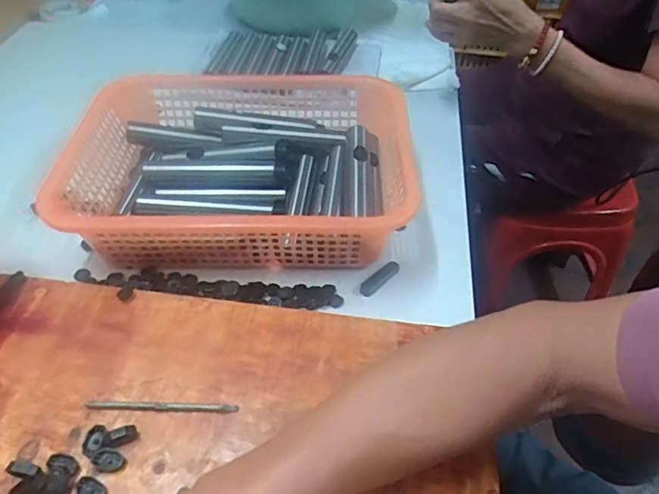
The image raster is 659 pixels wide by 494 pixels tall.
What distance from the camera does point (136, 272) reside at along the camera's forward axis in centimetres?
50.2

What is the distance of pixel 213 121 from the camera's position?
0.59m

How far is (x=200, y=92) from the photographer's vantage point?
0.59 metres

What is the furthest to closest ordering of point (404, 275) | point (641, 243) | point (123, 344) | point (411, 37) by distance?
point (641, 243), point (411, 37), point (404, 275), point (123, 344)

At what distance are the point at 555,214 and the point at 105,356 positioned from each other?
0.80 meters

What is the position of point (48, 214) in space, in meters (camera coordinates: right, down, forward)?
(-0.241, -0.028, 0.436)

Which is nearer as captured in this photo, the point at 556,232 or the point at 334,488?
the point at 334,488

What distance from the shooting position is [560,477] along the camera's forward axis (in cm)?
52.5

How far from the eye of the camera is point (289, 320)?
0.45 meters

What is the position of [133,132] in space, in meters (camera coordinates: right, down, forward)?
(-0.223, -0.130, 0.578)

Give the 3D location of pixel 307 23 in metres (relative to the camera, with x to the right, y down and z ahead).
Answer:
(-0.038, -0.395, 0.897)

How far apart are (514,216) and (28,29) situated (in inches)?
35.22

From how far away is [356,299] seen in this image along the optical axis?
486 mm

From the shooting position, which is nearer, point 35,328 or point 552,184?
point 35,328

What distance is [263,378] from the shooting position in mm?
412

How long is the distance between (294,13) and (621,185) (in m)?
0.64

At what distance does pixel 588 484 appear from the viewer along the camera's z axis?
52.0 centimetres

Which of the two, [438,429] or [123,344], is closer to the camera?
[438,429]

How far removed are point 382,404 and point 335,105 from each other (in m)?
0.40

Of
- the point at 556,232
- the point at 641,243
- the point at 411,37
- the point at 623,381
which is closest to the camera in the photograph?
the point at 623,381

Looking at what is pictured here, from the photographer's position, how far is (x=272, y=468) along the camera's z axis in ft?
0.92

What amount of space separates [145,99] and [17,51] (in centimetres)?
34.5

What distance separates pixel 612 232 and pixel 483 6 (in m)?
0.55
